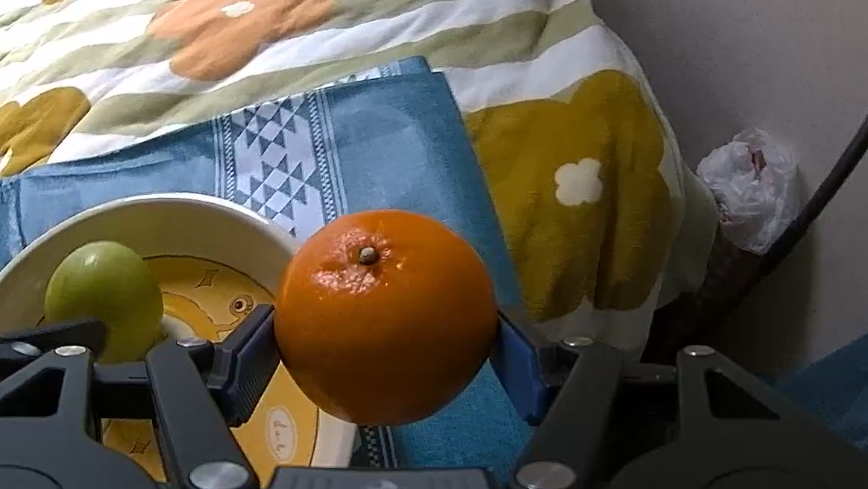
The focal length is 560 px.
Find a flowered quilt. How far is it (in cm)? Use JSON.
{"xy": [134, 33], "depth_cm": 76.9}
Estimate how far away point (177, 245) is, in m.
0.26
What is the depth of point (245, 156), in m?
0.31
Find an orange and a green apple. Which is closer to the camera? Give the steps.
Orange: pixel (382, 309), depth ≈ 11.3 cm
Green apple: pixel (105, 282), depth ≈ 20.6 cm
Compare the depths: 11.3 < 20.6
Closer: orange
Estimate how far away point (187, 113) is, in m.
0.66
